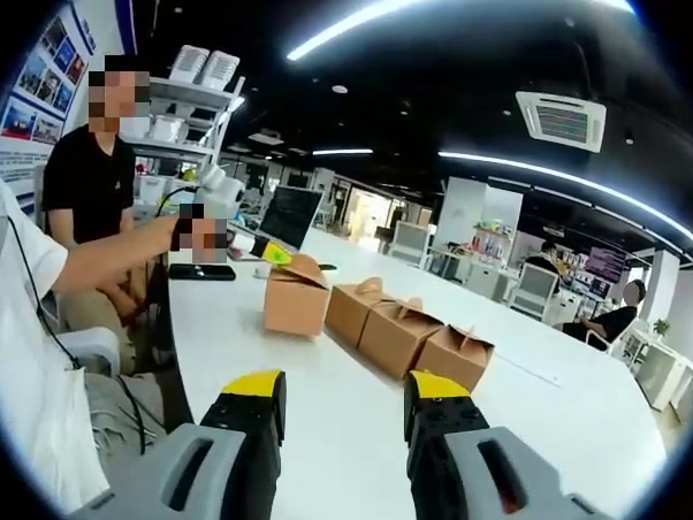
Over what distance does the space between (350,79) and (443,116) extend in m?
1.411

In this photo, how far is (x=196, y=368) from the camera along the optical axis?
0.791ft

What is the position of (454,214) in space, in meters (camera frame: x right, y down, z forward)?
(2.394, -1.012, 4.946)

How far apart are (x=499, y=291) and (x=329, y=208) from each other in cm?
376.9

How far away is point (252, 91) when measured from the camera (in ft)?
10.480

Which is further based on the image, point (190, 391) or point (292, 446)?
point (190, 391)

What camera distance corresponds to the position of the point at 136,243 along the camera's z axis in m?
0.282

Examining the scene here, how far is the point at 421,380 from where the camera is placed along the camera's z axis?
0.313 ft

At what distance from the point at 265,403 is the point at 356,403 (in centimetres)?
23.4

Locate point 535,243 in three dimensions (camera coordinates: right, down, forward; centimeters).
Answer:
(427.4, -37.8, 422.5)

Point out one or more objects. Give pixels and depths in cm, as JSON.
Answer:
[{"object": "laptop", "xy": [289, 216], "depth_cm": 93.2}, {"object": "phone", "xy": [203, 272], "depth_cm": 50.7}]

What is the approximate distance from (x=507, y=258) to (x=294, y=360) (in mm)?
4194

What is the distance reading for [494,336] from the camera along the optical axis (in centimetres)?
56.9

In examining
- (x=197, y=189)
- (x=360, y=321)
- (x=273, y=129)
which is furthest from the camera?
(x=273, y=129)

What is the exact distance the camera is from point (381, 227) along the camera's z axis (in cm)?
521.7

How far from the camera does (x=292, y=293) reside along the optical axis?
341mm

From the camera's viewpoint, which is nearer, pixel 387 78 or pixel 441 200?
pixel 387 78

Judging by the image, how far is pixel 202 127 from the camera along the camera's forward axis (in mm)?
2706
